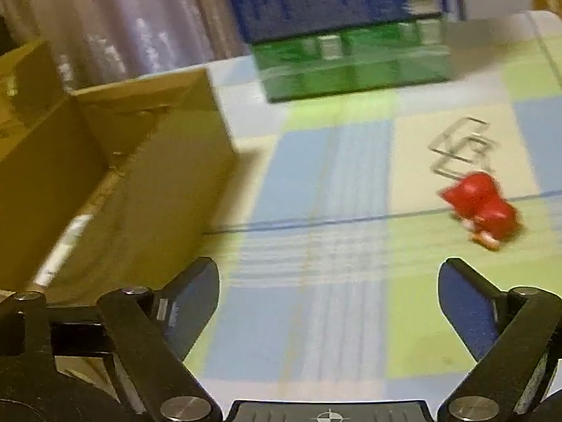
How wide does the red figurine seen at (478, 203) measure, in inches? 1.6 in
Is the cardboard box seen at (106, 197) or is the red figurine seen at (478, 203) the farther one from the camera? the red figurine
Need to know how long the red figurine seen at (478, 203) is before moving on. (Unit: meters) 0.065 m
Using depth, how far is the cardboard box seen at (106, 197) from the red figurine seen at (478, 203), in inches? 12.0 in
